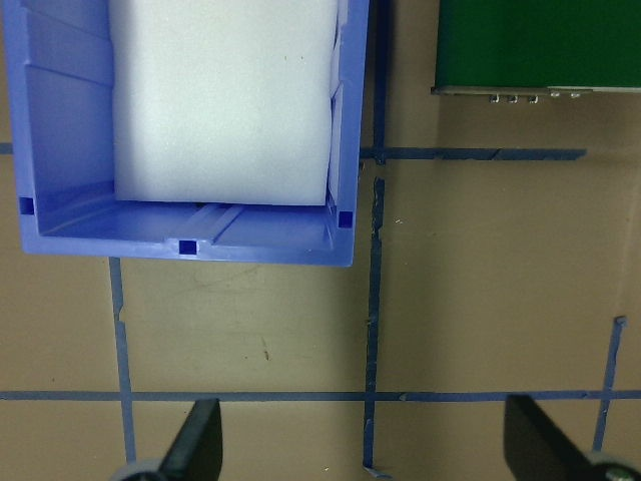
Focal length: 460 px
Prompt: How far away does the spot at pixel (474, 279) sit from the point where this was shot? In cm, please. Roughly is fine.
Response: Approx. 43 cm.

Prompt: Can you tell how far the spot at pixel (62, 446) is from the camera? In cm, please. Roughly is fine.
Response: Approx. 47 cm.

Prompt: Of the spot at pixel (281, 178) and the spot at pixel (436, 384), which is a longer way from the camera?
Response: The spot at pixel (436, 384).

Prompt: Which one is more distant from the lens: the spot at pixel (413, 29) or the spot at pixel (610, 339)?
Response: The spot at pixel (610, 339).

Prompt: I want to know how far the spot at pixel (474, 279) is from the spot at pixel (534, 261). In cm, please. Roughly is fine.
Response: Approx. 6 cm.

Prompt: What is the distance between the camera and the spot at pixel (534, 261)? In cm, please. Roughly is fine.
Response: Approx. 43 cm.

